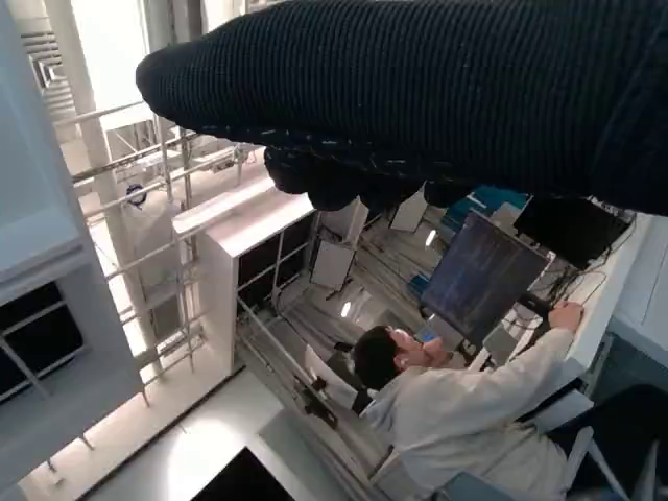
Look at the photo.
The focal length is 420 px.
From the viewpoint of this photo, the spot at (354, 100) is 3in away.
From the viewpoint of this photo, the spot at (424, 471) is 45in away.
The camera sees the spot at (302, 68) at a depth of 3in.
A straight line from the spot at (354, 100) to the spot at (424, 471) would be 50in long.
